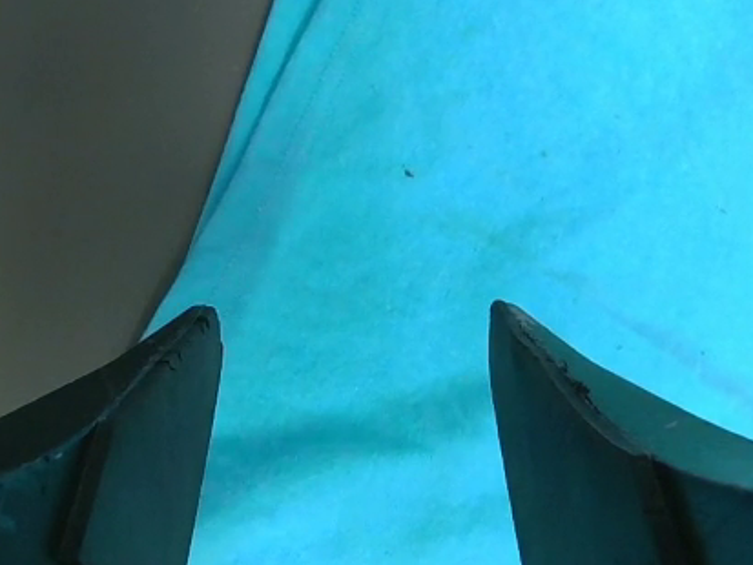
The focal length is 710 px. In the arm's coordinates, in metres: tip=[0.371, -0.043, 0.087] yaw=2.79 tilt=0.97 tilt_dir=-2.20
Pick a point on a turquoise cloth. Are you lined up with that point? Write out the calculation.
Turquoise cloth: pixel (586, 73)
Going straight down, the gripper lands at: (278, 306)
Error right in the image: about 0.109 m
Error up in the image: about 0.077 m
Image right, in the arm's axes = (cos(yaw), sin(yaw)) = (cos(2.79), sin(2.79)) = (-0.939, 0.344)
Image up, in the arm's axes = (-sin(yaw), cos(yaw)) = (-0.344, -0.939)
Move = error right * image right + error up * image up = 0.109 * (-0.939, 0.344) + 0.077 * (-0.344, -0.939) = (-0.129, -0.035) m
Target = tip + move = (0.371, -0.043) + (-0.129, -0.035) = (0.242, -0.078) m
Distance to move = sqrt((-0.129)^2 + (-0.035)^2) = 0.134 m
Lined up (within 0.02 m)? 0.134 >= 0.02, so no
